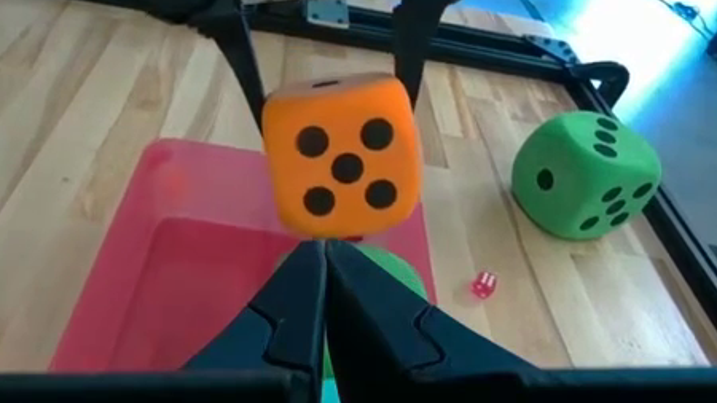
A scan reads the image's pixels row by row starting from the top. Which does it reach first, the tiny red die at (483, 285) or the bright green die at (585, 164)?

the bright green die

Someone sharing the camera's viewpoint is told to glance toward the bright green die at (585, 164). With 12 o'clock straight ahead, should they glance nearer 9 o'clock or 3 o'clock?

3 o'clock

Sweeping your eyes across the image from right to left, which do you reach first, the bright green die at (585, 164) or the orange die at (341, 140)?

the bright green die

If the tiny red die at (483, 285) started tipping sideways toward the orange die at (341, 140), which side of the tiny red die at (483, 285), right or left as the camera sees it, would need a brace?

left

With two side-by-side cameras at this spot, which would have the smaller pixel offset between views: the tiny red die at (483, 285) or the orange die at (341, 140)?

the tiny red die

